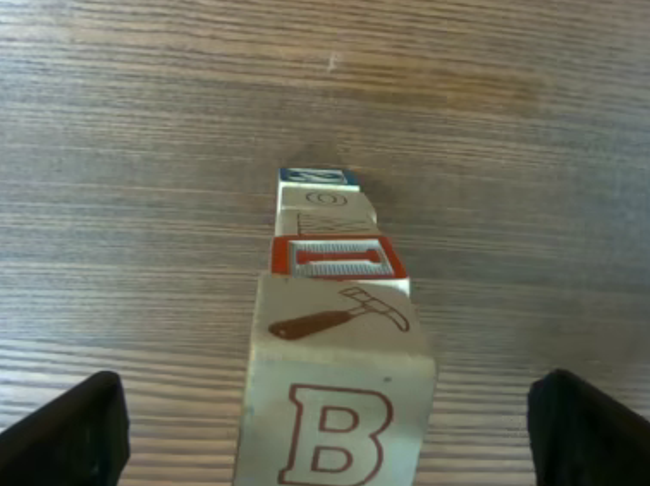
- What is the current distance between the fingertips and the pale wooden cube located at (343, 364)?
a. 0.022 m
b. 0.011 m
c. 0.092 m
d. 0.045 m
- b
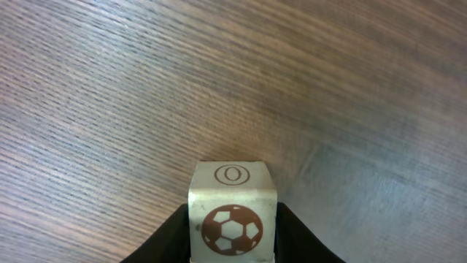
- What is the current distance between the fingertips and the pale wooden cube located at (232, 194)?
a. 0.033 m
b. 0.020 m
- b
